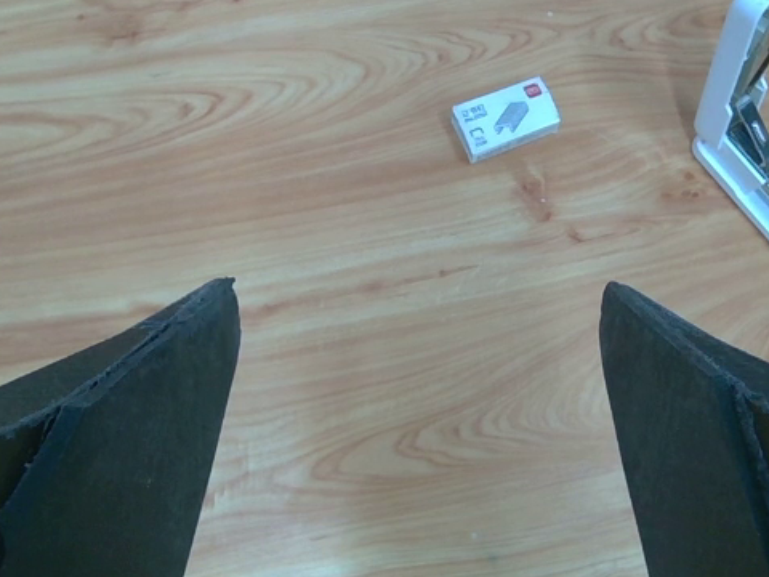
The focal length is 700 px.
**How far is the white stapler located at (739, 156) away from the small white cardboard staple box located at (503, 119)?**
12.9 centimetres

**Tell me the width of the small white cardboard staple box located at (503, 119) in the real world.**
3.3 centimetres

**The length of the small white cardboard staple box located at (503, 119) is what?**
5.6 centimetres

